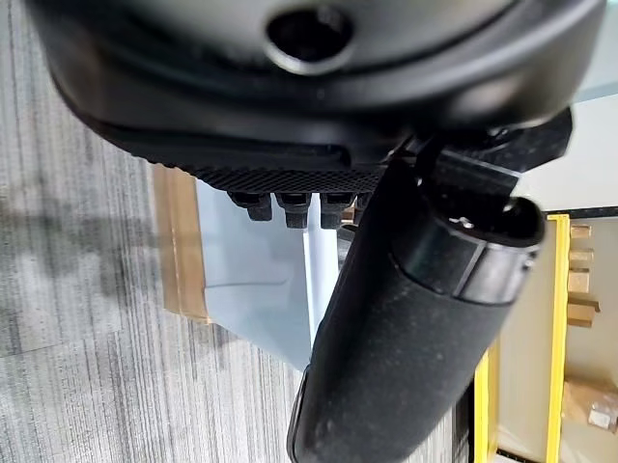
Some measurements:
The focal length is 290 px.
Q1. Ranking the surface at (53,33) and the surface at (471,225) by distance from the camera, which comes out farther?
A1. Of the two, the surface at (53,33) and the surface at (471,225), the farther is the surface at (471,225).

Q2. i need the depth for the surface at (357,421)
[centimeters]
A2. The photo places the surface at (357,421) at a depth of 9.8 cm.

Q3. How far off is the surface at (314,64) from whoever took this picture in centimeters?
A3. The camera depth at the surface at (314,64) is 5.3 cm.

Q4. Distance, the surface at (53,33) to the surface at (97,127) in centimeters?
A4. The distance from the surface at (53,33) to the surface at (97,127) is 2.0 cm.

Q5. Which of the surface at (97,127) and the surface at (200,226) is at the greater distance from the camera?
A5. From the camera's viewpoint, the farther of the surface at (97,127) and the surface at (200,226) is the surface at (200,226).

